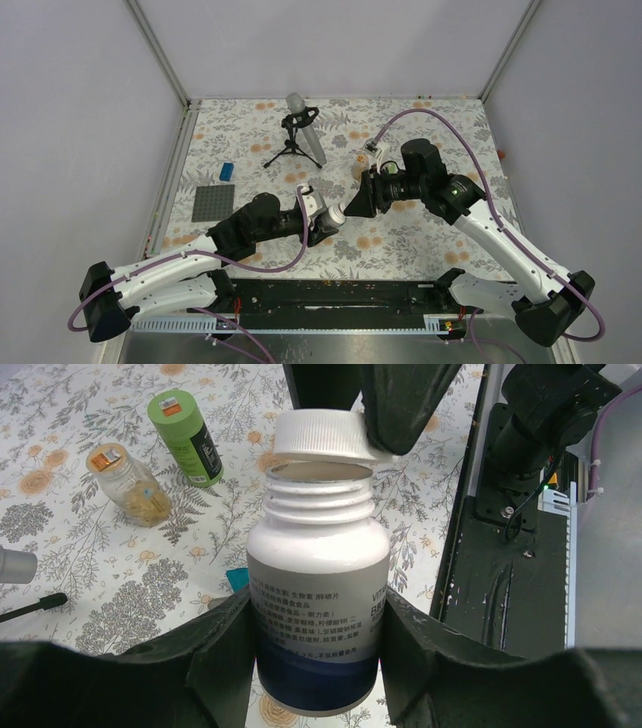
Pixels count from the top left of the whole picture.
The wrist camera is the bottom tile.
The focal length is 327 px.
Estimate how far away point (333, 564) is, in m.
0.092
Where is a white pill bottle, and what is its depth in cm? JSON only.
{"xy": [318, 591], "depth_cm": 9.4}
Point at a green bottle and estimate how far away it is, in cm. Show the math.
Location: (186, 436)
Endpoints: (162, 393), (216, 481)
Apparent span = √((216 − 162)² + (481 − 393)²) = 103 px
Physical span ≈ 11.2 cm
Depth = focal length × physical span ÷ apparent span = 327 × 11.2 ÷ 103 = 35.6 cm
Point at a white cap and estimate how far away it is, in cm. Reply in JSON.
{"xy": [321, 436], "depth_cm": 8.4}
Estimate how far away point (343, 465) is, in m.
0.096
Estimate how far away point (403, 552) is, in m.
0.375
